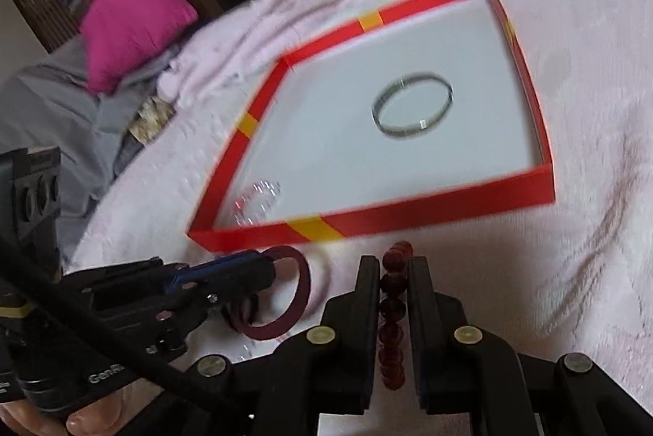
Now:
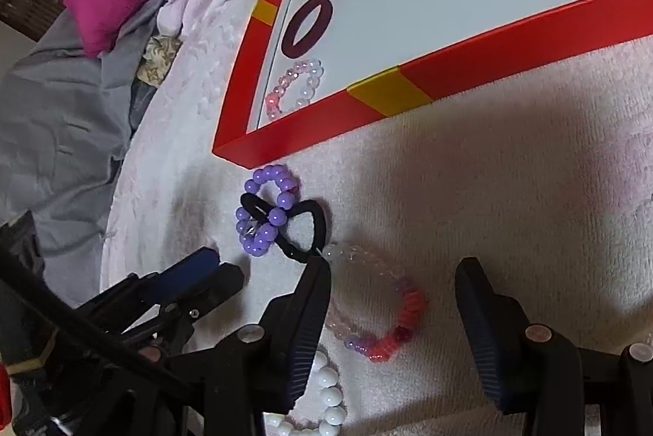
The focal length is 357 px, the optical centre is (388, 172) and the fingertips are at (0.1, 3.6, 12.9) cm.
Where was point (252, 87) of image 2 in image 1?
[225, 189]
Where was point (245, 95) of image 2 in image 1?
[219, 194]
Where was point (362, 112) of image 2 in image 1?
[296, 236]
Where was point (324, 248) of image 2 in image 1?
[253, 326]
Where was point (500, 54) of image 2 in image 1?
[392, 217]
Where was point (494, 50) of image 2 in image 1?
[389, 214]
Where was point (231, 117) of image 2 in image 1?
[205, 209]
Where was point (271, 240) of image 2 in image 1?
[218, 311]
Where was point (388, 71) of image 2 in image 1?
[314, 217]
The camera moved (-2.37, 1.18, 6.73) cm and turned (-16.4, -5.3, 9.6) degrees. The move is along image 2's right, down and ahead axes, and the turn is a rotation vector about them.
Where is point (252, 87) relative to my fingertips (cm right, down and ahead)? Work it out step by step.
Match in image 1: (225, 189)
Lens distortion: too large to triangulate
Estimated depth ≈ 24.2 cm
Right of the camera ≈ -10.0 cm
Down from the camera ≈ -6.2 cm
From the fingertips = (right, down, depth) - fingertips = (-10.0, -6.2, 24.2) - (0.1, 3.6, 12.9) = (-10.1, -9.8, 11.3) cm
Between the fingers? no
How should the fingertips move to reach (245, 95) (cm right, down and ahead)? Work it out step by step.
Match in image 1: (219, 194)
Lens distortion: too large to triangulate
Estimated depth ≈ 23.6 cm
Right of the camera ≈ -10.2 cm
Down from the camera ≈ -5.5 cm
From the fingertips = (right, down, depth) - fingertips = (-10.2, -5.5, 23.6) - (0.1, 3.6, 12.9) = (-10.3, -9.1, 10.7) cm
Between the fingers? no
